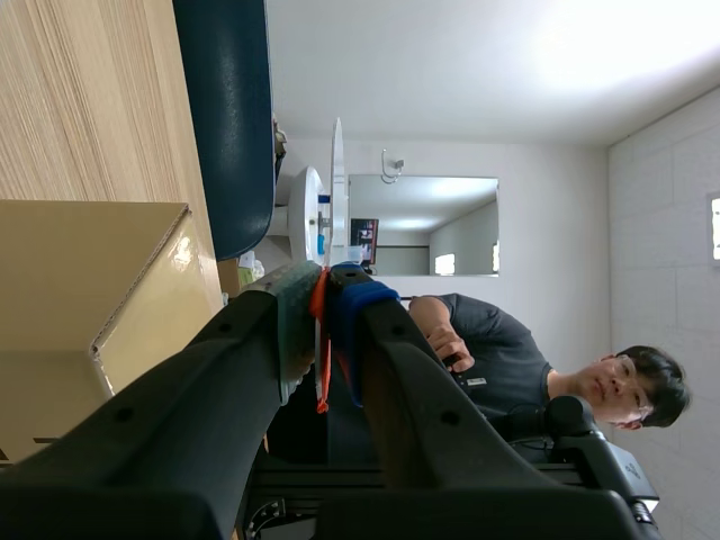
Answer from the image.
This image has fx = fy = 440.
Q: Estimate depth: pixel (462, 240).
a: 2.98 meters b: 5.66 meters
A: a
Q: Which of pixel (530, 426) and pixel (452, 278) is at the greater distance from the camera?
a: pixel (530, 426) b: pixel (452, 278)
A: b
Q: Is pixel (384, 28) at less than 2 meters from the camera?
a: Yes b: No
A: a
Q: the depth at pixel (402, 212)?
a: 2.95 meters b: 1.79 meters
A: a
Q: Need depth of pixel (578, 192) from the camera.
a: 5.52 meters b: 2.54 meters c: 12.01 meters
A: b
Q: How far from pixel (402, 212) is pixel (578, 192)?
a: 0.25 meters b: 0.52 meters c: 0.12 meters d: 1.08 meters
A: d
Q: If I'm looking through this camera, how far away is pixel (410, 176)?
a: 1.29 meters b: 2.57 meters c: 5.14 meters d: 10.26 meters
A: b
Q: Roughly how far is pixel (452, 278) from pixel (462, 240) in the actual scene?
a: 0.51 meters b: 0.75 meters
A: a
